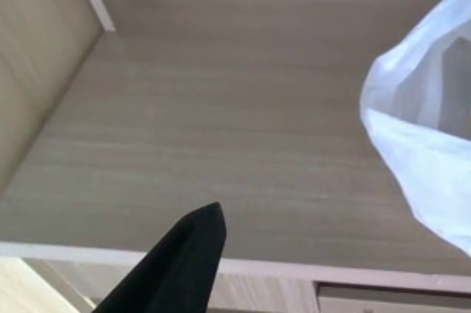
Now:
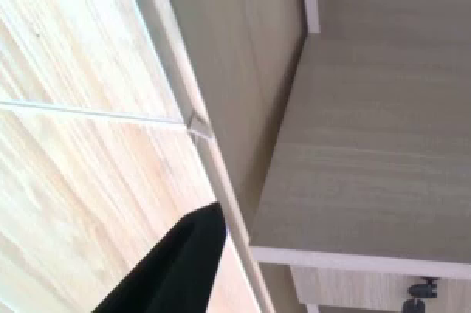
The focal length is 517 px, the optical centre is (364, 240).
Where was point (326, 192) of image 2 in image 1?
[67, 187]
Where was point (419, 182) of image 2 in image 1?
[161, 175]
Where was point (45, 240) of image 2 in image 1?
out of view
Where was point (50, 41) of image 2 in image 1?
out of view
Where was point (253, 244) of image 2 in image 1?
out of view
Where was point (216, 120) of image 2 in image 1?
out of view
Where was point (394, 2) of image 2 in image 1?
out of view
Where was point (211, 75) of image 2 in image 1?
out of view
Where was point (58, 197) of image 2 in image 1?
out of view
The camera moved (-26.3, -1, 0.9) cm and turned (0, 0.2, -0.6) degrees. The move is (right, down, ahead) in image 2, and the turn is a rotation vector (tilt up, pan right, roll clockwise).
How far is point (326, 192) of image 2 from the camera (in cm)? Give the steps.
Same point in image 1: (67, 187)
Lens distortion: small
With the camera's turn undone = (67, 187) rotated by (0, -0.2, 0.6) degrees = (65, 184)
Shift in x = 65 - 326 = -261 px
Pixels from centre = 65 - 364 = -299 px
Depth = (focal length * move right - pixels from centre * move ahead) / shift = (517 * (-26.3) - (-299) * 0.9) / (-261) = (-13597.1 - (-269.1)) / (-261) = -13328 / (-261) = 51.1 cm
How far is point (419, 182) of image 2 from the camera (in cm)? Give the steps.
Same point in image 1: (161, 175)
Lens distortion: small
With the camera's turn undone = (161, 175) rotated by (0, -0.2, 0.6) degrees = (160, 173)
Shift in x = 160 - 419 = -259 px
Pixels from centre = 160 - 364 = -204 px
Depth = (focal length * move right - pixels from centre * move ahead) / shift = (517 * (-26.3) - (-204) * 0.9) / (-259) = (-13597.1 - (-183.6)) / (-259) = -13413.5 / (-259) = 51.8 cm
